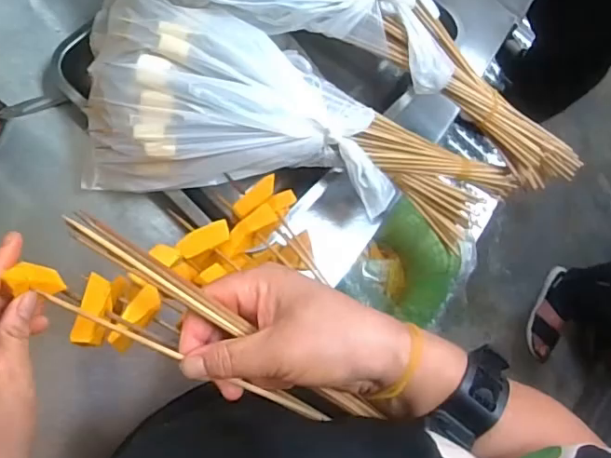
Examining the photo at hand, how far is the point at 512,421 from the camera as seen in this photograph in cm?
31.4

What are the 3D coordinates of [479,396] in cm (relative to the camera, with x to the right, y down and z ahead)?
(10.4, 9.0, 30.6)

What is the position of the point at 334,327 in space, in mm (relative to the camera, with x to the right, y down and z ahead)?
(16, 50, 292)

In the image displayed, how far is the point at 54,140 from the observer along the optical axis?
54.9cm

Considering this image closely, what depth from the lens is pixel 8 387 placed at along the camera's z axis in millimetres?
255

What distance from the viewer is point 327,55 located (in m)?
0.657

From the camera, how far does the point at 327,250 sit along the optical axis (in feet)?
1.838

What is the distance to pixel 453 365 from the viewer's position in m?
0.311

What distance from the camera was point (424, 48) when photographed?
46.1 cm

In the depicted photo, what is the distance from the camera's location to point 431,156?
0.518 meters

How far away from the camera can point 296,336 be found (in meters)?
0.289
